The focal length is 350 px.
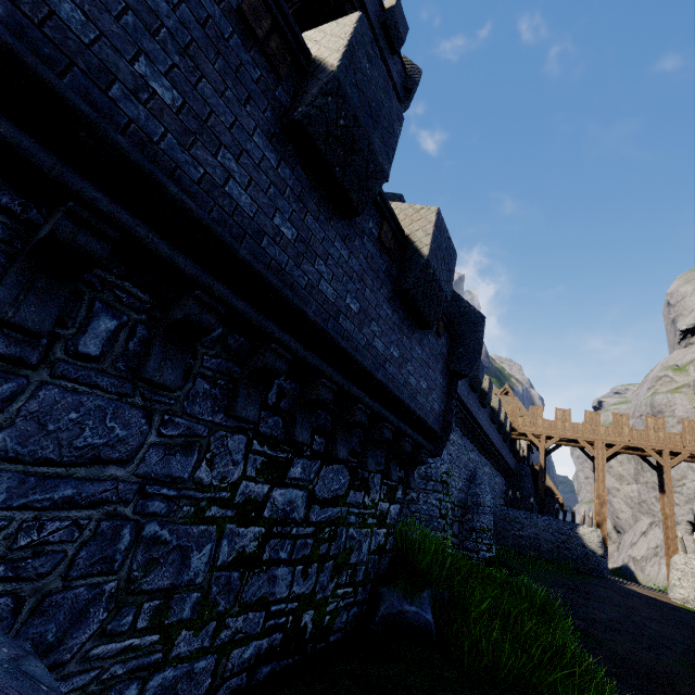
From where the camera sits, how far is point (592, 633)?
12742 mm

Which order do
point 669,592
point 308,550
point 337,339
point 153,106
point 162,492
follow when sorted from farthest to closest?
1. point 669,592
2. point 308,550
3. point 337,339
4. point 162,492
5. point 153,106

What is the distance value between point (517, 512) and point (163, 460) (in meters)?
32.0

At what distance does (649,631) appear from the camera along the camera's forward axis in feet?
46.4

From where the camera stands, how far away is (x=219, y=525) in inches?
141

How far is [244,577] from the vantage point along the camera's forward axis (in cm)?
386

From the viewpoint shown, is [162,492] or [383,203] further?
[383,203]

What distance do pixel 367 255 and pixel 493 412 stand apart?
79.8ft

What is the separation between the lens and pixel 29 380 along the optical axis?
233 centimetres

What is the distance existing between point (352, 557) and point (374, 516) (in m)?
0.83

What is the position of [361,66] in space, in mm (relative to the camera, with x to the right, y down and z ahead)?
(155, -3198, 3959)

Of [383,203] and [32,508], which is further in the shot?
[383,203]

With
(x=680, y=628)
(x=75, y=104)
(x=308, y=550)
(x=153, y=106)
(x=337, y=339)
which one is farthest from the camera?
(x=680, y=628)

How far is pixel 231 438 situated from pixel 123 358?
4.53 ft

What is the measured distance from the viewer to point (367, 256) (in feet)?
16.9

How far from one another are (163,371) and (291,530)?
110 inches

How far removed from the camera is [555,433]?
1173 inches

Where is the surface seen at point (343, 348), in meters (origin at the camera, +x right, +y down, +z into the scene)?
(-0.05, 0.01, 4.53)

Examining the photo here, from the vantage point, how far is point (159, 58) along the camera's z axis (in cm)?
256

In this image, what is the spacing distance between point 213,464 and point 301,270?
224 centimetres

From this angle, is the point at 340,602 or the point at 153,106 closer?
the point at 153,106

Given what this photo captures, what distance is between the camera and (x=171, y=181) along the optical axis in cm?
261

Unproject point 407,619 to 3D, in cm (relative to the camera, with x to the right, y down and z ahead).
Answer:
(98, 441, 563)
